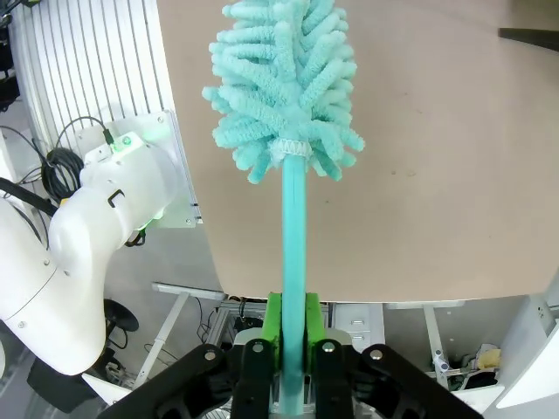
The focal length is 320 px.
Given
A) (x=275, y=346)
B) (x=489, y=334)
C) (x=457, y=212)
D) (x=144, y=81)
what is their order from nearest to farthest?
1. (x=275, y=346)
2. (x=457, y=212)
3. (x=144, y=81)
4. (x=489, y=334)

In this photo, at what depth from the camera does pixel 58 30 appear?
475 mm

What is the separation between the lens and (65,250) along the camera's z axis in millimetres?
355

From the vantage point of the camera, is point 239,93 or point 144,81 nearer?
point 239,93

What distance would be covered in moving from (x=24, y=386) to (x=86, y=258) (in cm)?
260.4

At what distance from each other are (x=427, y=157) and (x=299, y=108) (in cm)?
27.3

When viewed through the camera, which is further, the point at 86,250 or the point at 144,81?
the point at 144,81

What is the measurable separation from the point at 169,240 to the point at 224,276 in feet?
3.917

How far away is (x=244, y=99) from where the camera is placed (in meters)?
0.119

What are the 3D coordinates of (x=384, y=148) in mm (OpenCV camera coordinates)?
(128, -81, 344)

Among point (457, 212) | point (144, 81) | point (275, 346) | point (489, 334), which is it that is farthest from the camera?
point (489, 334)

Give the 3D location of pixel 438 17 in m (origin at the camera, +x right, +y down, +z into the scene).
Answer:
(0.169, -0.207, 0.247)

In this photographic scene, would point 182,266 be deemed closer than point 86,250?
No

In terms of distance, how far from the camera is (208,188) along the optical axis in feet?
1.443

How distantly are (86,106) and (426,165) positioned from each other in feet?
2.150

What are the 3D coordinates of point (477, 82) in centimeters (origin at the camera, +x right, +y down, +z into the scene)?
(22.0, -14.7, 27.0)

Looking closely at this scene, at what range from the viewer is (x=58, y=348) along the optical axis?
32.1cm

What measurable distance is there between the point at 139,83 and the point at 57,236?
1.052ft

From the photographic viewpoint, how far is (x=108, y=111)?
569mm

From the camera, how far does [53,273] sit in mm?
320

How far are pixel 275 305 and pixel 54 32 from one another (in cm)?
72.8

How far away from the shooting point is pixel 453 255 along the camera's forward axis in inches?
15.40

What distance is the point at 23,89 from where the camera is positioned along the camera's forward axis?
563 millimetres
